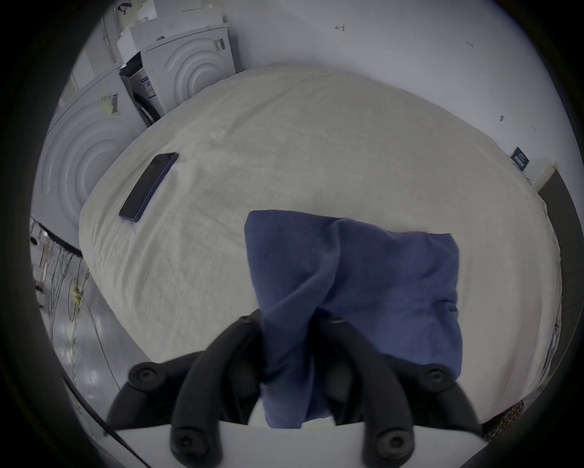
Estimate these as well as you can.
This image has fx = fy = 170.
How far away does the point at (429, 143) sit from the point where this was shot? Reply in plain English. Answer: Measured from the camera, the point at (429, 143) is 284 millimeters away.
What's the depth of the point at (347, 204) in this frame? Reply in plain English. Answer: The camera depth at the point at (347, 204) is 218 millimeters.
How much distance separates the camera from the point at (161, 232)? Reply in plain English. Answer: The image puts the point at (161, 232) at a depth of 213 millimeters.
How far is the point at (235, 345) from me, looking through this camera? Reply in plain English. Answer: Seen from the camera, the point at (235, 345) lies at a depth of 64 millimeters.
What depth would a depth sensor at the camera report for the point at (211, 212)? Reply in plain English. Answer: The distance from the camera to the point at (211, 212) is 220 millimeters.
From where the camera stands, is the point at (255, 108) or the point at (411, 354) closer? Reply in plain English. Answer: For the point at (255, 108) versus the point at (411, 354), closer to the camera is the point at (411, 354).
